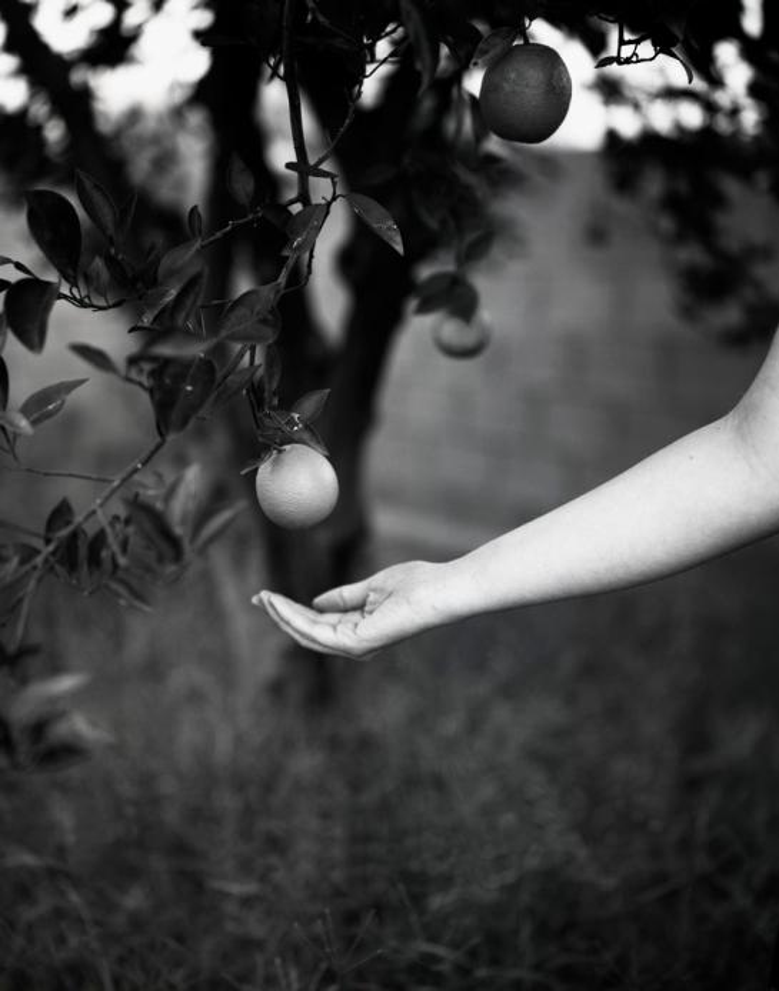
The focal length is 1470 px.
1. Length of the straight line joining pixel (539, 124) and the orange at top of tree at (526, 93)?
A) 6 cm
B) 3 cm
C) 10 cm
B
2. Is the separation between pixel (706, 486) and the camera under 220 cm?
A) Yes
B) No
A
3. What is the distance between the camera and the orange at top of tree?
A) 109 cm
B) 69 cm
A
